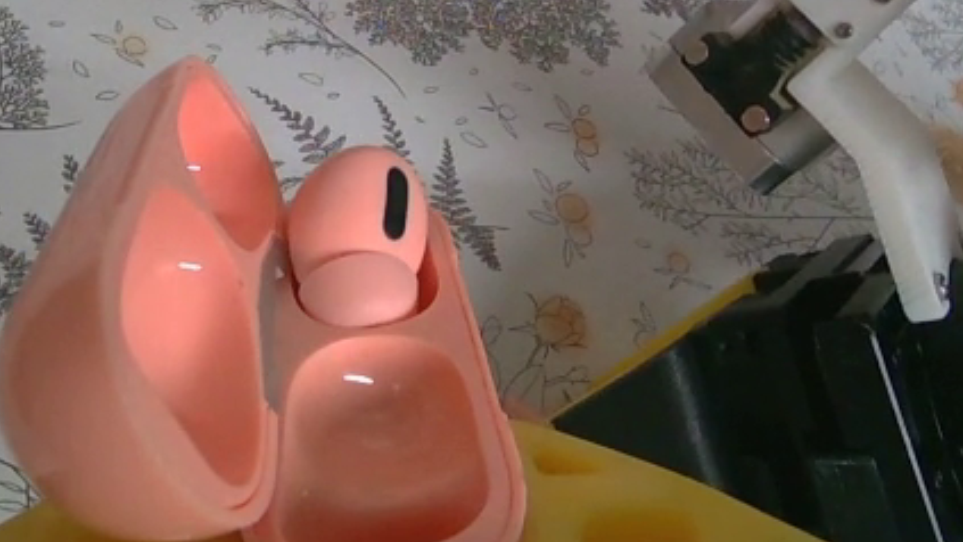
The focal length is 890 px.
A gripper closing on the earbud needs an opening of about 13 mm.
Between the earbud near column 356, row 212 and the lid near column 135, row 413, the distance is 31 mm.
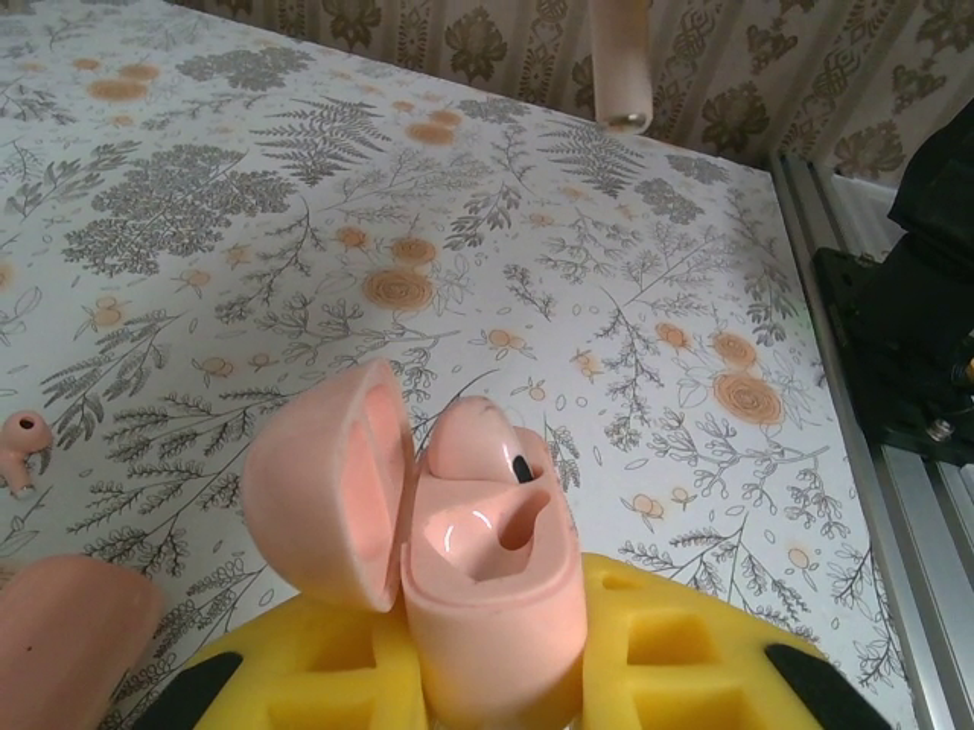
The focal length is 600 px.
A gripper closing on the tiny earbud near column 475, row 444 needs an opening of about 12 mm.
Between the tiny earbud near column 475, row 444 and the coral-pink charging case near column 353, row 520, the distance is 26 mm.
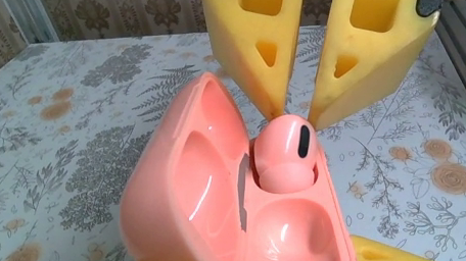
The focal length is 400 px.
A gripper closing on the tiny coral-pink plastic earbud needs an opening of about 15 mm.
